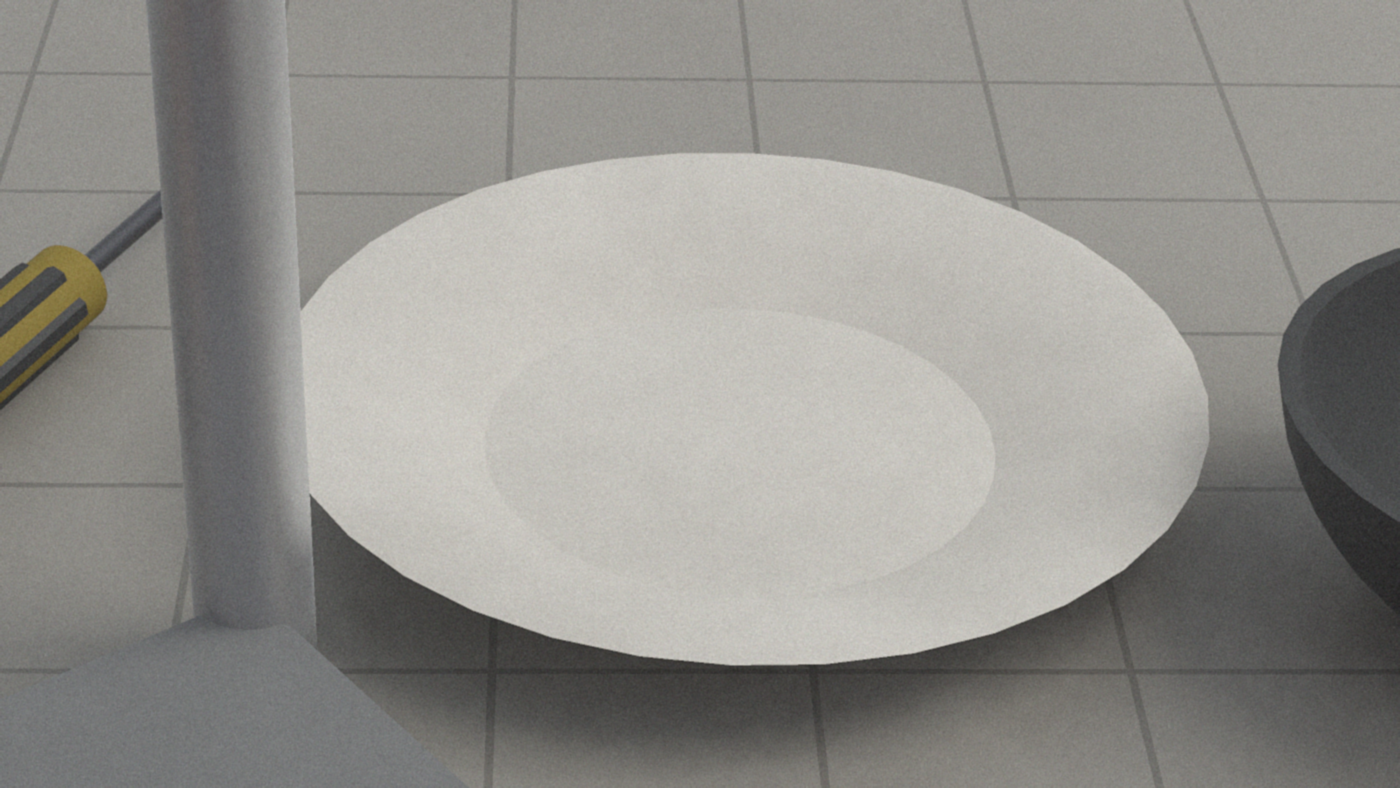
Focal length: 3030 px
<question>How big is the depth gap between point (913, 38) and the plate at pixel (746, 409)?
a) 12 cm
b) 3 cm
c) 6 cm
d) 26 cm</question>
<answer>a) 12 cm</answer>
<question>Estimate the distance from the camera to point (343, 145).
a) 29 cm
b) 56 cm
c) 107 cm
d) 15 cm</question>
<answer>b) 56 cm</answer>
<question>How far into the scene is point (908, 515), counting from the camera?
a) 25 cm
b) 46 cm
c) 85 cm
d) 13 cm</question>
<answer>b) 46 cm</answer>
<question>Tell me the distance from the camera to point (299, 635).
a) 5 cm
b) 42 cm
c) 20 cm
d) 10 cm</question>
<answer>b) 42 cm</answer>
<question>How far is point (582, 84) from me, looking through this camera?
a) 102 cm
b) 33 cm
c) 19 cm
d) 58 cm</question>
<answer>d) 58 cm</answer>
